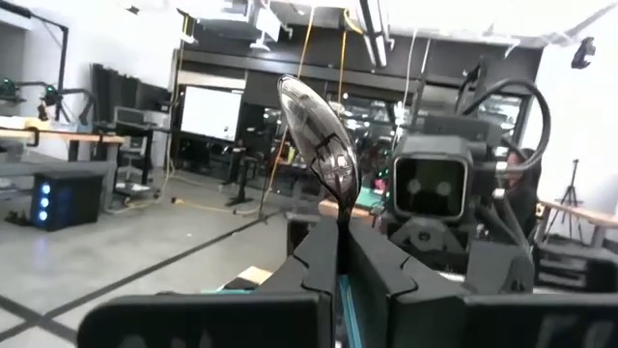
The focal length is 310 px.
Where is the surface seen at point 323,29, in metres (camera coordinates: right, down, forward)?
(0.161, -2.200, 4.651)

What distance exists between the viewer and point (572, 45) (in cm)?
392.5

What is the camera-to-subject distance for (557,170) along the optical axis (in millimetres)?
4203

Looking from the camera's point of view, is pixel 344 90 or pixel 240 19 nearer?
pixel 240 19

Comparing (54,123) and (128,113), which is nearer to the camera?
(54,123)

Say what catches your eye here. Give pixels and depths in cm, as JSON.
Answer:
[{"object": "teal-handled spoon", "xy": [319, 126], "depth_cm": 10.4}]

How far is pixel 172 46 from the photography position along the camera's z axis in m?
4.982

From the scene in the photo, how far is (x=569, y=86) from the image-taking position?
3.966 meters

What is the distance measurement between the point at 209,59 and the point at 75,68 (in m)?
1.810

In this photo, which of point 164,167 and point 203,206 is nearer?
point 203,206

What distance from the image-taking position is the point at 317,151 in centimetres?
10.6

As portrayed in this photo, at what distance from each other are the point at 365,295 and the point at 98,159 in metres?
3.890

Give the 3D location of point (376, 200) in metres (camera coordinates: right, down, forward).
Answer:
(0.446, 0.164, 2.186)

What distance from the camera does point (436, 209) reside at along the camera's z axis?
0.620ft

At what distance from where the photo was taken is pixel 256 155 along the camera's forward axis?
393.2 centimetres

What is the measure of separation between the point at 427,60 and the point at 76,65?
4.630m

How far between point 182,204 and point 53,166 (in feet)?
4.796

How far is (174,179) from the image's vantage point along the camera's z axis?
16.272ft
